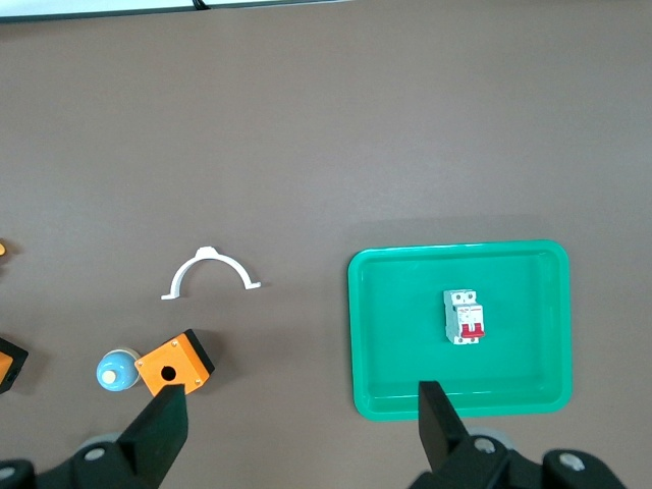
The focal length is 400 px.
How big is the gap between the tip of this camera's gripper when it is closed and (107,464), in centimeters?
7.9

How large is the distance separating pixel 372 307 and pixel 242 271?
0.677 feet

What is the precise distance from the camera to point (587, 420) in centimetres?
62.2

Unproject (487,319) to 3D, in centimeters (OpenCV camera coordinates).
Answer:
(24.9, 11.5, 61.6)

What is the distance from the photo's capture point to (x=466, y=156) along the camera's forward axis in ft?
1.993

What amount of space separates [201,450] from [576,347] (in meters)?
0.617

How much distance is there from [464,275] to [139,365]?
0.500 m

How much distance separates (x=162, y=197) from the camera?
61.0 centimetres

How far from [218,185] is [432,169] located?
0.331 metres

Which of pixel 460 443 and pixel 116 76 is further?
pixel 116 76

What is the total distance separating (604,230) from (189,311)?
66.1cm

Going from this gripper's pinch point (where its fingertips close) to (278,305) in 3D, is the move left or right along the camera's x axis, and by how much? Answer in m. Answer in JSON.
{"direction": "left", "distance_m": 0.067}

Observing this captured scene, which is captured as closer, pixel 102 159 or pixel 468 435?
pixel 468 435

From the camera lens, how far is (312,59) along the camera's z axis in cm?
60.2

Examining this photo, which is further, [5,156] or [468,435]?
[5,156]

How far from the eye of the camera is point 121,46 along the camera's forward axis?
23.69 inches

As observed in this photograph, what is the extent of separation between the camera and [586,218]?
611mm

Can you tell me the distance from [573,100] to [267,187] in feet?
1.613

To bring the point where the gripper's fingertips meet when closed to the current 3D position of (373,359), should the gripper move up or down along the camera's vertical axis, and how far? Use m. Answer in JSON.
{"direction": "down", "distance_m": 0.117}

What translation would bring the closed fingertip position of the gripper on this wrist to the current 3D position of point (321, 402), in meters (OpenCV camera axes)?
(0.000, 0.188, 0.457)

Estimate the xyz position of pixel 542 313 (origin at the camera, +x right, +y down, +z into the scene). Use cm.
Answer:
(33.6, 10.6, 61.5)

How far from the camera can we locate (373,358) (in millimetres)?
618

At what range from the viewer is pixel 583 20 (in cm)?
60.0

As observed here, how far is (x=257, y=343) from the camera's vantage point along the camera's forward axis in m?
0.618

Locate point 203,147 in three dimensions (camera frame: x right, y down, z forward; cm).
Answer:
(-19.3, -15.3, 60.7)
